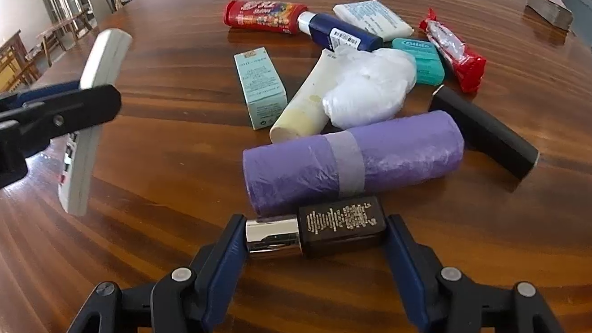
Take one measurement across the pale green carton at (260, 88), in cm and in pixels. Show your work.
Physical size: about 2.5 cm
Edges: (243, 93), (282, 82)
Size in the image = sqrt((282 - 243)^2 + (93 - 82)^2) = 41 px
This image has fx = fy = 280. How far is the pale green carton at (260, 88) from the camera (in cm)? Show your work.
Depth = focal length * physical size / size in the image = 280 * 2.5 / 41 = 17.1 cm
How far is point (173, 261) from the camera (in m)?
0.12
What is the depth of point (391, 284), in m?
0.11
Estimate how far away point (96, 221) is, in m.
0.13
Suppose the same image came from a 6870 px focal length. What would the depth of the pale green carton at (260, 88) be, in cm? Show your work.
Depth = focal length * physical size / size in the image = 6870 * 2.5 / 41 = 418.9 cm
